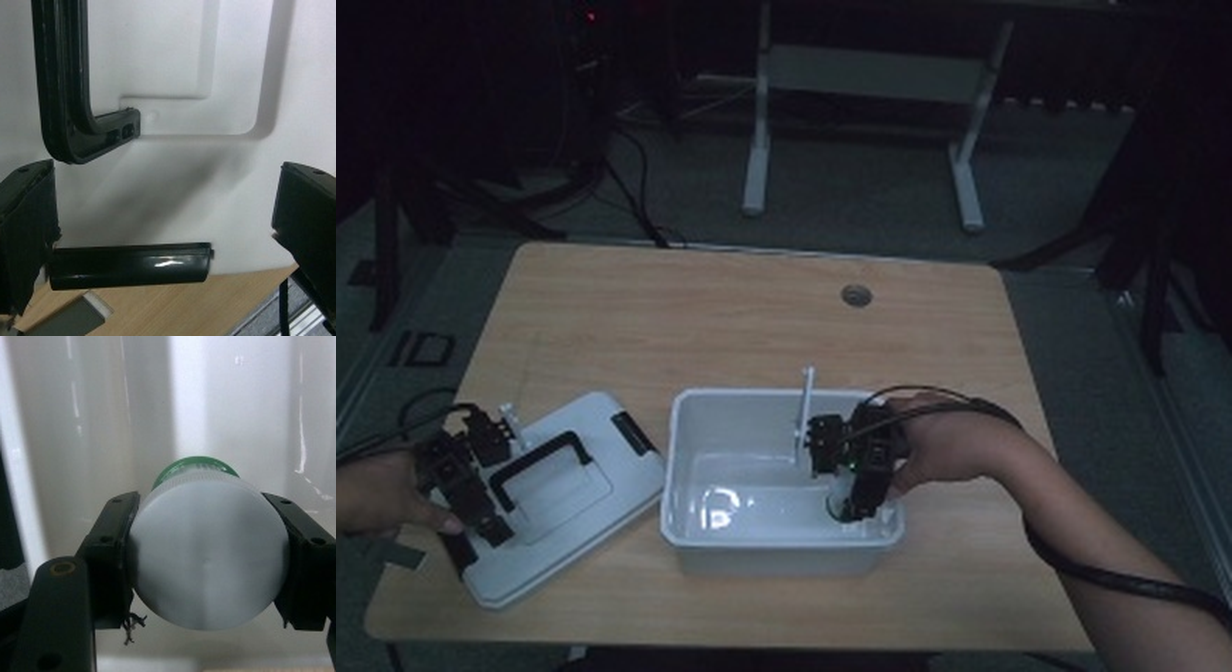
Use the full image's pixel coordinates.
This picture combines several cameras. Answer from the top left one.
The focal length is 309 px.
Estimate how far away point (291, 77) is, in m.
0.116
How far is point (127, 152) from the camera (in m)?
0.117
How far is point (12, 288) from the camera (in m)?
0.068
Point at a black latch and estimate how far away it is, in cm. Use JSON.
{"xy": [132, 267], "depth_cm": 12.8}
